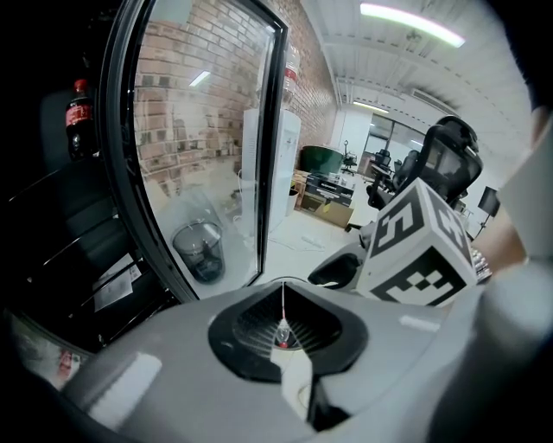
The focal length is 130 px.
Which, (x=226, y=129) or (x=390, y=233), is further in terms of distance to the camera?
(x=226, y=129)

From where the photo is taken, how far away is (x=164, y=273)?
8.25 inches

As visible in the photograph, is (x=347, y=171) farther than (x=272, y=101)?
Yes

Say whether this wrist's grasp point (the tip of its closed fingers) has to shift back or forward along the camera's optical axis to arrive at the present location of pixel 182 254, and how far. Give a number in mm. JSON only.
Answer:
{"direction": "forward", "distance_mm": 160}

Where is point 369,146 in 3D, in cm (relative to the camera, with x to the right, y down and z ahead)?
(314.2, -259.6, 365.8)

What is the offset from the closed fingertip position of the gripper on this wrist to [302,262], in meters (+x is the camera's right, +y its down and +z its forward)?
(0.147, 0.215, 0.709)

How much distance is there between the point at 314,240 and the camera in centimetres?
100.4

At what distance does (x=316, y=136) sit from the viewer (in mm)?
2327

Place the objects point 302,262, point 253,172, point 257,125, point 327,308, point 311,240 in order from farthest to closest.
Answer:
point 311,240 > point 302,262 > point 253,172 > point 257,125 > point 327,308

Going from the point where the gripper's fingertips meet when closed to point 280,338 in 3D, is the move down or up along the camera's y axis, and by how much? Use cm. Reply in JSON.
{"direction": "down", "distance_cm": 43.1}

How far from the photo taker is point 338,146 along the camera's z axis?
12.175 ft

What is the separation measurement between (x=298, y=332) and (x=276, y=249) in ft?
2.63

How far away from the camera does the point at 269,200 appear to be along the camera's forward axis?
0.45 m

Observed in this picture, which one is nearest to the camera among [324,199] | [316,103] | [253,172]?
[253,172]

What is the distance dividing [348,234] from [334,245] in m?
0.25

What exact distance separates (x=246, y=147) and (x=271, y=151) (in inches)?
3.03

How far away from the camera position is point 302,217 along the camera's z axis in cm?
126.2

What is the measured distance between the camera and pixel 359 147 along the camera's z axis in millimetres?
3543

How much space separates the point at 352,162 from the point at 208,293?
4636 millimetres

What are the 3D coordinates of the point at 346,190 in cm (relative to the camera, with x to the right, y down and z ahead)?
(59.5, -27.0, 107.3)

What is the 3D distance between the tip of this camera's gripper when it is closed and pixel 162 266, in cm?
26.0

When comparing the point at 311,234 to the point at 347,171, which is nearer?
the point at 311,234

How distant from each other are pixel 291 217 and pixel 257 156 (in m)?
0.90

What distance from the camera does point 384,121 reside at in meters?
3.08

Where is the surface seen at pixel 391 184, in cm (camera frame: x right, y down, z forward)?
(202.1, -65.5, 187.3)

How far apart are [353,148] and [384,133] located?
4.649ft

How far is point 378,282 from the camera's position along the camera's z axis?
67mm
